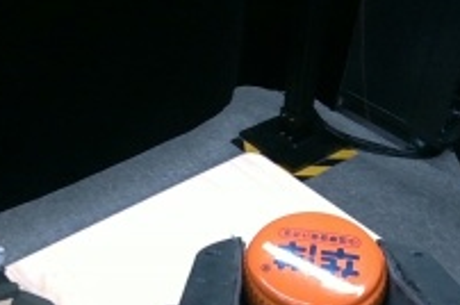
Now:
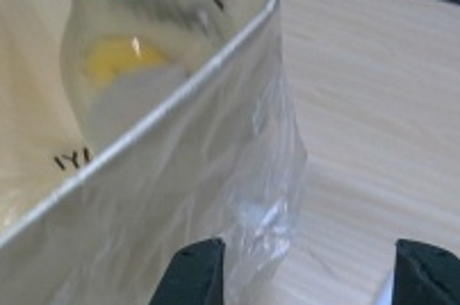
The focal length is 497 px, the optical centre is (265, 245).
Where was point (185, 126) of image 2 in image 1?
out of view
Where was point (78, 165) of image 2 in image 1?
out of view
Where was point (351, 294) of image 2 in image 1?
out of view
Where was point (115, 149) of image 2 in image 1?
out of view
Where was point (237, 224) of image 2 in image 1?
out of view
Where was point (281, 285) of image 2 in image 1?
out of view
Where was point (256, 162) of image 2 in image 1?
out of view
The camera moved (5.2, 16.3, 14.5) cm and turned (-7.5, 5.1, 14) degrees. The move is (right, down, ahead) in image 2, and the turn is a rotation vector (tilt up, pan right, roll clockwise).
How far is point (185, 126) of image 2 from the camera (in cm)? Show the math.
In image 1: out of view, so can't triangulate
Depth by eye ≈ 13.4 cm
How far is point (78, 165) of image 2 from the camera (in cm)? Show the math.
In image 1: out of view, so can't triangulate
Depth by eye ≈ 30.2 cm
